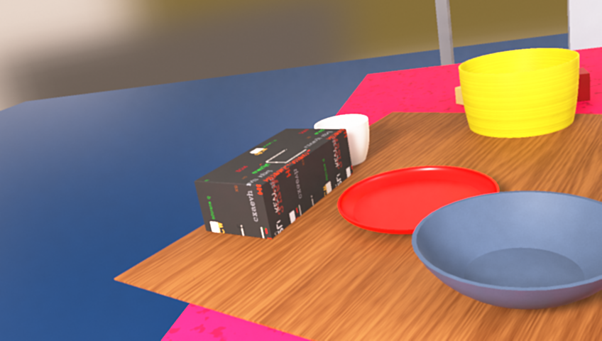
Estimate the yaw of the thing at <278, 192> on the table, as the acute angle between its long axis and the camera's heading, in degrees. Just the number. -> 35
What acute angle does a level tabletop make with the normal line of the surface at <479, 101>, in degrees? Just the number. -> 4
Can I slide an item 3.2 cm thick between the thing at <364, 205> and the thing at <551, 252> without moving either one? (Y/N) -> N.
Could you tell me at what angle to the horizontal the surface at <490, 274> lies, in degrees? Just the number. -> 0
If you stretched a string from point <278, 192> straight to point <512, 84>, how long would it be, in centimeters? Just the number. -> 28.7
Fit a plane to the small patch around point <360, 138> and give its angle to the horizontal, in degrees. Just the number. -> 84
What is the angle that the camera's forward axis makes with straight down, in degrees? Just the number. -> 71
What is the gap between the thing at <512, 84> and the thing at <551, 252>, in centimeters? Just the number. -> 22.3
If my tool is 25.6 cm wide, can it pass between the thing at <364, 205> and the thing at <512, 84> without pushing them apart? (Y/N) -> N.
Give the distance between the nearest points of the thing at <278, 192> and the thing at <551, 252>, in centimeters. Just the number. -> 14.2
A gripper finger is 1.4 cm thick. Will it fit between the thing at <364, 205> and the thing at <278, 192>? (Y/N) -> Y.
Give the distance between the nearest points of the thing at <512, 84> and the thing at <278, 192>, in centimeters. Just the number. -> 15.9
